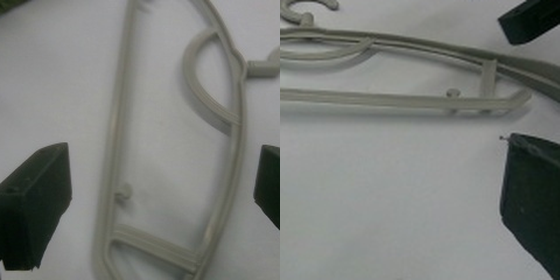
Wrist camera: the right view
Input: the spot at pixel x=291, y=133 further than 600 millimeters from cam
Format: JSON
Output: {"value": false}
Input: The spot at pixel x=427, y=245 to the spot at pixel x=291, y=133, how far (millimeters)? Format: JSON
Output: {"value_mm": 114}
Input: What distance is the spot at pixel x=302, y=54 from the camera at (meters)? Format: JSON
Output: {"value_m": 0.298}
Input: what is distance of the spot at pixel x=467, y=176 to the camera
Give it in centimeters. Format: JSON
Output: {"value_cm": 26.1}
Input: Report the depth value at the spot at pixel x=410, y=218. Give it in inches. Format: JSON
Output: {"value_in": 8.9}
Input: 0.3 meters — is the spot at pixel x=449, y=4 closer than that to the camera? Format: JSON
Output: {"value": false}
